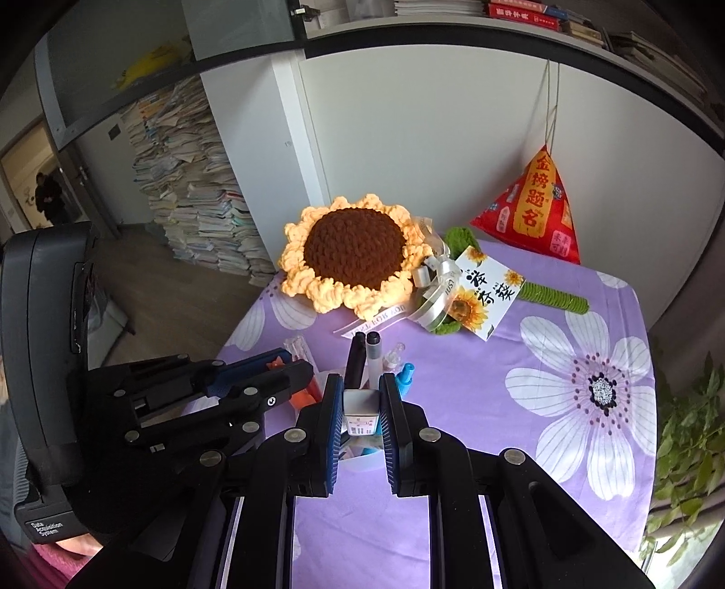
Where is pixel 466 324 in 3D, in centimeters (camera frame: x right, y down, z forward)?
(11.5, 1.6, 28.8)

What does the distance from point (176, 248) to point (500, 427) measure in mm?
1699

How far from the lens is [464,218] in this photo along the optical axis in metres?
0.595

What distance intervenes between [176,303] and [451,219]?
4.313ft

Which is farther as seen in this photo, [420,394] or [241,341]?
[241,341]

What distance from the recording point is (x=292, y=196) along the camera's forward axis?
2.170ft

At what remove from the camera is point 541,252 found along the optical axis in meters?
0.394

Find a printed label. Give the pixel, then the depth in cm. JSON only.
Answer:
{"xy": [362, 424], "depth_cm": 12.0}

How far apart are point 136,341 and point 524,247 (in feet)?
5.300

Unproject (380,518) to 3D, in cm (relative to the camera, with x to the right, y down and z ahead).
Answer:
(1.8, 18.7, 19.9)

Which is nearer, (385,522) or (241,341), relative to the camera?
(385,522)

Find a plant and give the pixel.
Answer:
(688, 435)

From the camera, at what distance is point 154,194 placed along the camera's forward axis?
1029mm

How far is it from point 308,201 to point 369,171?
169mm

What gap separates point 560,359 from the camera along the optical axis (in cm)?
26.3

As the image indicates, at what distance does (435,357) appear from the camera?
296 millimetres

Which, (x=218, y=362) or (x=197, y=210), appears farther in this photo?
(x=197, y=210)

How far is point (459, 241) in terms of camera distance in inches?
14.60

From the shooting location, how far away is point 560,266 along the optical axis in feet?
1.132
